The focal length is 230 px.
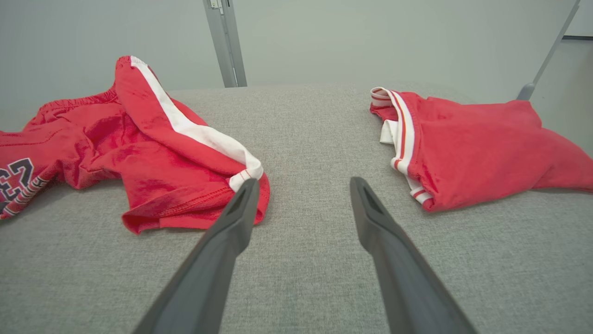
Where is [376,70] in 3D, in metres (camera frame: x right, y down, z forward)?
(0.247, -0.287, 0.675)

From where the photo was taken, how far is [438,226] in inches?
7.08

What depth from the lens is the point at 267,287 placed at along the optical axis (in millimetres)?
153

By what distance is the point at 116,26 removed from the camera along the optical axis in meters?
0.578

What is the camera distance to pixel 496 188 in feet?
0.626

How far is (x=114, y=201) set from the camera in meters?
0.206

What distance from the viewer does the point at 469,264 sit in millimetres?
159

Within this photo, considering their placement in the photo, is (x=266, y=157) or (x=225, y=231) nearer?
(x=225, y=231)

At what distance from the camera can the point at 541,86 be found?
2.328 feet

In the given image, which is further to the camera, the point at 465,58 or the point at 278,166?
the point at 465,58

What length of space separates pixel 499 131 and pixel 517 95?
0.776m

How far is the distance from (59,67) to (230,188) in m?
0.847

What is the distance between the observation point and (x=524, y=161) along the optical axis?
7.95 inches

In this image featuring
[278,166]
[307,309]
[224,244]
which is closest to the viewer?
[224,244]

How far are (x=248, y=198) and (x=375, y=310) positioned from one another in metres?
0.114

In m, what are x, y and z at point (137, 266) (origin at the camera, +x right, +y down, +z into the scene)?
(-0.114, 0.074, 0.163)

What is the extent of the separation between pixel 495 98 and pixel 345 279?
92.5cm

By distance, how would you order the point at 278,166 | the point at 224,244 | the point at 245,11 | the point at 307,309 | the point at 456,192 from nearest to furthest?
the point at 224,244 → the point at 307,309 → the point at 456,192 → the point at 278,166 → the point at 245,11

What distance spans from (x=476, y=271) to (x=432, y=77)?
0.706 meters

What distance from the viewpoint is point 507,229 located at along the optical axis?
0.177 m

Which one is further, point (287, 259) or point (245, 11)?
point (245, 11)

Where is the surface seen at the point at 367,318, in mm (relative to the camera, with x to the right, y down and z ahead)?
(45, 94, 137)

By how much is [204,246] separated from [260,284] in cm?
10.1
